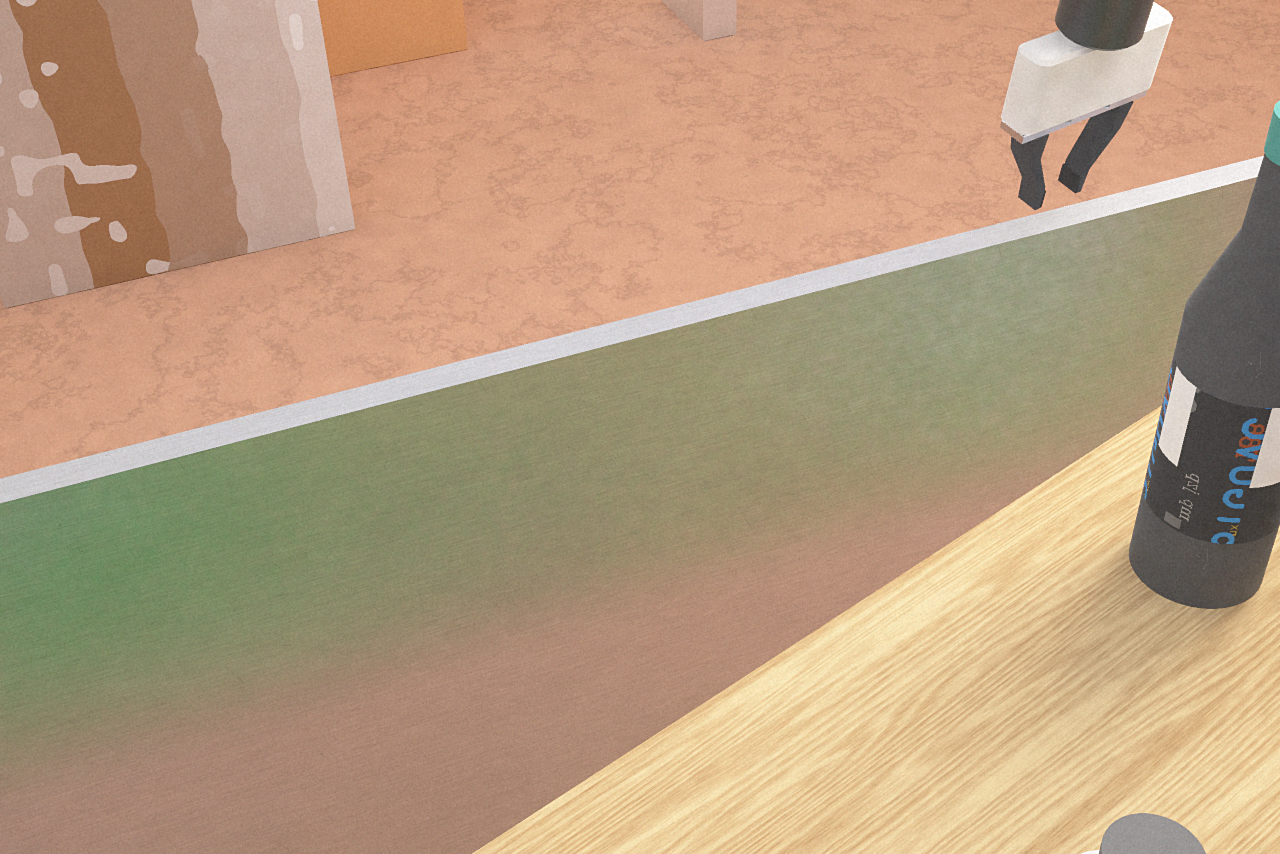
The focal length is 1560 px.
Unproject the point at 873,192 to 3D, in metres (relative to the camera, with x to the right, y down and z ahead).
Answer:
(0.437, -0.439, 2.912)

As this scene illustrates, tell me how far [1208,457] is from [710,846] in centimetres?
26.3

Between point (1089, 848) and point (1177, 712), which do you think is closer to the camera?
point (1089, 848)

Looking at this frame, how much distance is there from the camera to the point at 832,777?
24.94 inches

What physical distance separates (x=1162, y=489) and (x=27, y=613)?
57.6 centimetres

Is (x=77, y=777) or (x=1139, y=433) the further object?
(x=77, y=777)

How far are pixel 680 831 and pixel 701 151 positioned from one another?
253.8cm

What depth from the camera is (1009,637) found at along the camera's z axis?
0.69 meters

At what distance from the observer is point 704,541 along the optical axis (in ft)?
3.25

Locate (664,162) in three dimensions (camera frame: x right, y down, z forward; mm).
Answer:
(48, -514, 3023)

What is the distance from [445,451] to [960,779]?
360mm

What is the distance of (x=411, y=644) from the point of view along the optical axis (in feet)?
3.10

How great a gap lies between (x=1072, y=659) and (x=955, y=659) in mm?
51

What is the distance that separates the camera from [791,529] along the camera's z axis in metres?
1.02

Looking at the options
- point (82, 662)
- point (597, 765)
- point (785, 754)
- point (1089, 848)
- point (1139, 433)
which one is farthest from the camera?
point (597, 765)

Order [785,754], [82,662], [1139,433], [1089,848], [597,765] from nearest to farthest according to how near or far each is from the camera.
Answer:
[1089,848], [785,754], [1139,433], [82,662], [597,765]

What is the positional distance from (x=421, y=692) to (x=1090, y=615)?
444mm

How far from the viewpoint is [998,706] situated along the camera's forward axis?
66.0 cm

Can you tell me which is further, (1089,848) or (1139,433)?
(1139,433)

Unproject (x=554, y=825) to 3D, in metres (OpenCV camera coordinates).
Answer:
(-0.034, 0.159, 0.619)

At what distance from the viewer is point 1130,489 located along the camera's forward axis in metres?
0.77

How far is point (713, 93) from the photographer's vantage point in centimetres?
324.3

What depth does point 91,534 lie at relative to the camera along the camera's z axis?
810 mm
